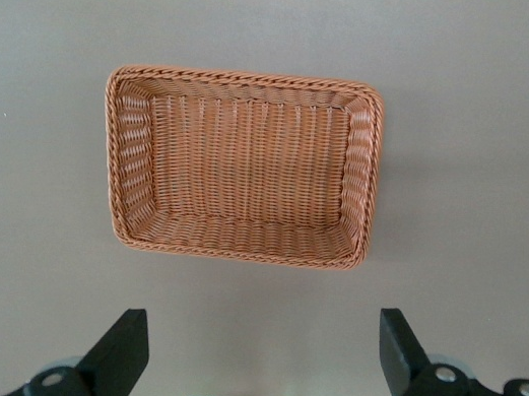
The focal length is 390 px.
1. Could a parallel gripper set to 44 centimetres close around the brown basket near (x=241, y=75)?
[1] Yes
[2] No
[1]
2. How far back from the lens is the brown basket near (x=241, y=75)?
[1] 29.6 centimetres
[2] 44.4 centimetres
[2]
